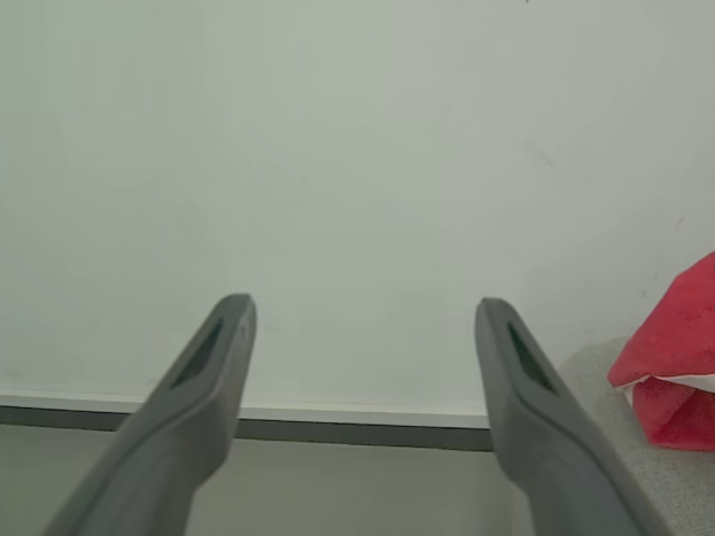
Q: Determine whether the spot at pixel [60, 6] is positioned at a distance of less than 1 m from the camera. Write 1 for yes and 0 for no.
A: 1
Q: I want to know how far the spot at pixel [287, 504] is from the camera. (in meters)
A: 0.762
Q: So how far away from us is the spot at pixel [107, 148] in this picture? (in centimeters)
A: 71.8
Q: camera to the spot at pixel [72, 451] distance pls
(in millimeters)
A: 886
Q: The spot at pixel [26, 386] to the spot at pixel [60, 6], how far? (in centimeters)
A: 60.0
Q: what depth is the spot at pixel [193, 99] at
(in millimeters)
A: 674
